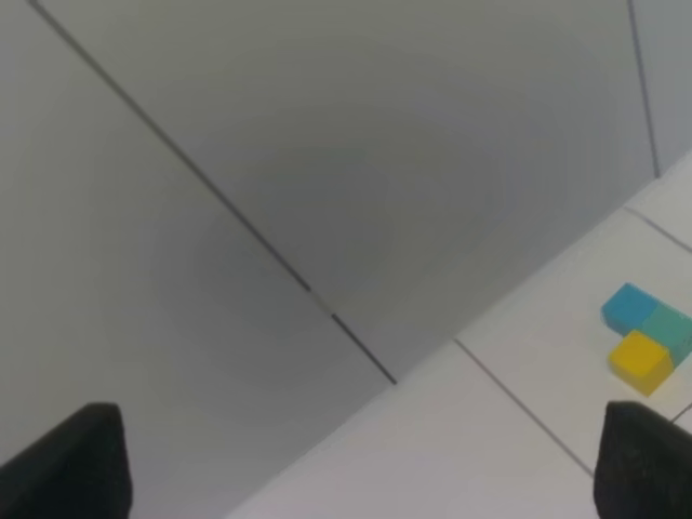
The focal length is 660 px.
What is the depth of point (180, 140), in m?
0.53
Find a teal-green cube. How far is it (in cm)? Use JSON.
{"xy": [668, 327], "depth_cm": 64.2}
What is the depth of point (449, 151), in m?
0.66
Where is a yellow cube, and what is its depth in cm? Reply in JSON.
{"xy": [640, 361], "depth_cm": 63.4}
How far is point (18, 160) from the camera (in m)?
0.49
